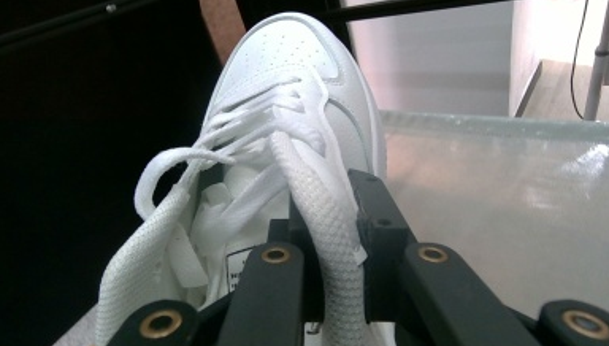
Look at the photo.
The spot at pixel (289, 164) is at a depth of 9.0 cm.
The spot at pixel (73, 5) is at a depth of 97.4 cm.
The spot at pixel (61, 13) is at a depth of 95.5 cm.
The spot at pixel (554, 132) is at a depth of 30.8 cm.
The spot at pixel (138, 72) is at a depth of 116.7 cm.
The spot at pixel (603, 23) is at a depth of 120.7 cm.
